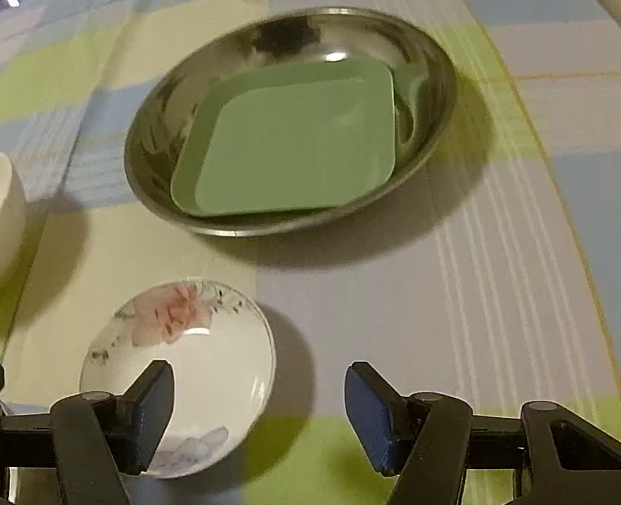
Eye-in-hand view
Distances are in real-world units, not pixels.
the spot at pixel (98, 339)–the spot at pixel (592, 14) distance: 43.9 cm
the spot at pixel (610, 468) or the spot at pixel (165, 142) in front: the spot at pixel (610, 468)
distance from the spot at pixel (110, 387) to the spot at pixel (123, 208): 13.9 cm
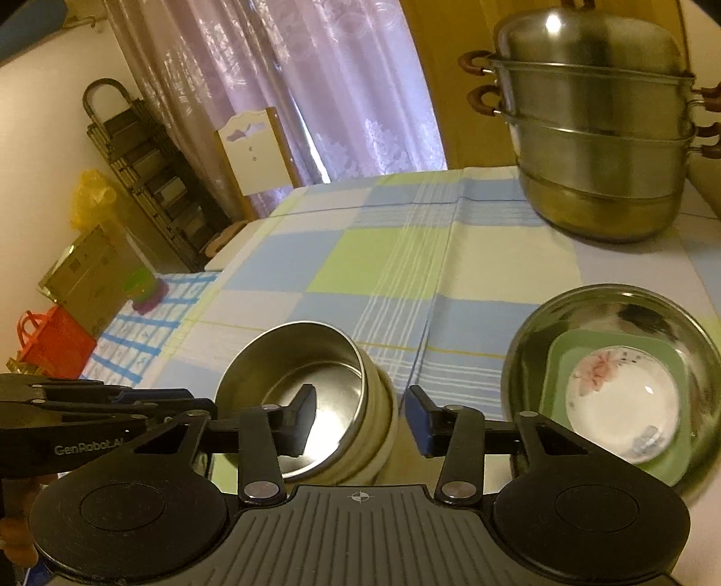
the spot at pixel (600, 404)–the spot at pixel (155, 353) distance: 116.1 cm
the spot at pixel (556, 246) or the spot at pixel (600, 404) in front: the spot at pixel (600, 404)
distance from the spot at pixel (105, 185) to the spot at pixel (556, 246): 208.5 cm
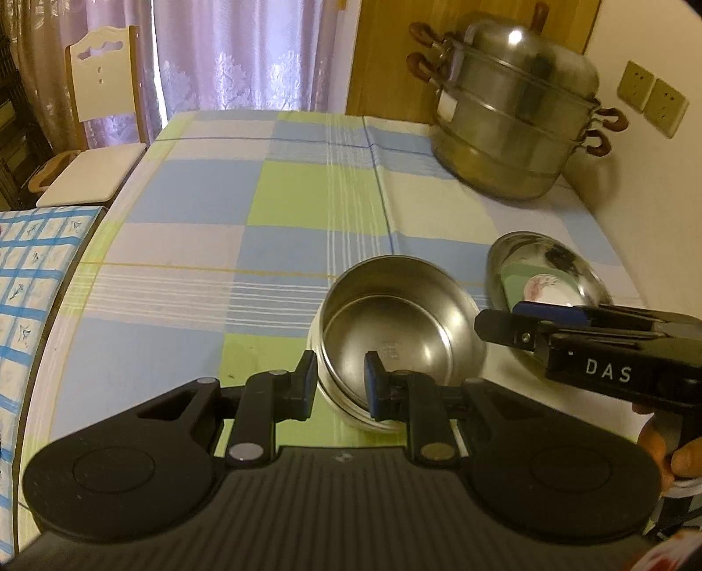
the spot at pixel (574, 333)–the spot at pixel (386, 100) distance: 62.1 cm
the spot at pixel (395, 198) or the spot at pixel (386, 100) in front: the spot at pixel (395, 198)
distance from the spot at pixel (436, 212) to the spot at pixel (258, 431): 43.2 cm
